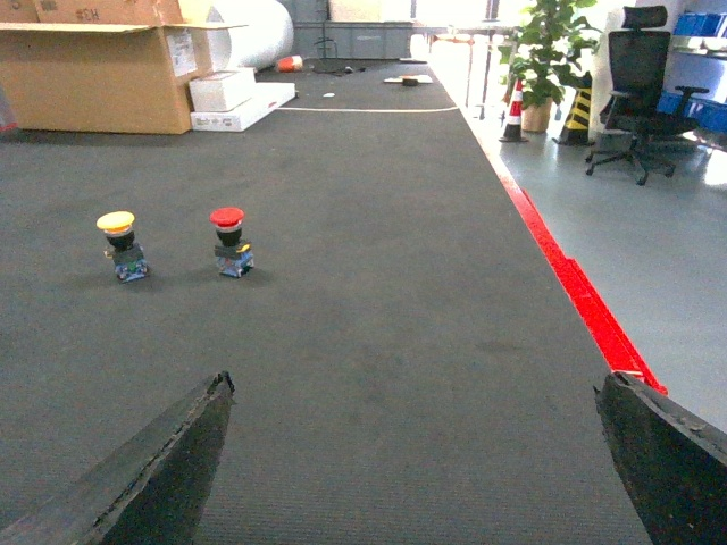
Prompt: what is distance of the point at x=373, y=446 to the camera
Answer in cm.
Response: 35.3

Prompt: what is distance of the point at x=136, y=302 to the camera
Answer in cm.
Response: 51.5

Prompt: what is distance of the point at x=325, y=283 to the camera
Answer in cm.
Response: 55.7

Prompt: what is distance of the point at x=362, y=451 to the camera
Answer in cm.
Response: 35.0

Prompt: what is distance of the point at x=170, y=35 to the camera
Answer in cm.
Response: 108.8

